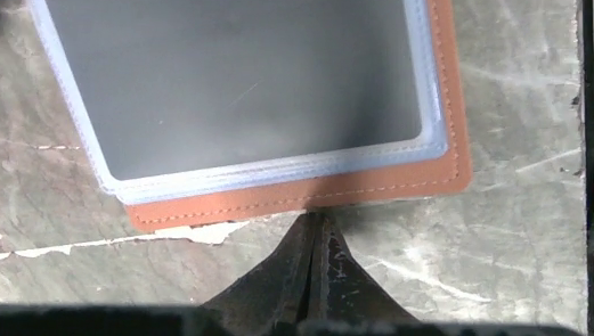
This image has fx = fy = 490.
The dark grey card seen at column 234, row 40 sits 11.8 centimetres from the camera.
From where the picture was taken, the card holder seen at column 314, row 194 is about 14.1 centimetres away.
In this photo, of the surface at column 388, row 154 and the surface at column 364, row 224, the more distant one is the surface at column 364, row 224.
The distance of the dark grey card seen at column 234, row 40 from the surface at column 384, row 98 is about 3.8 centimetres.
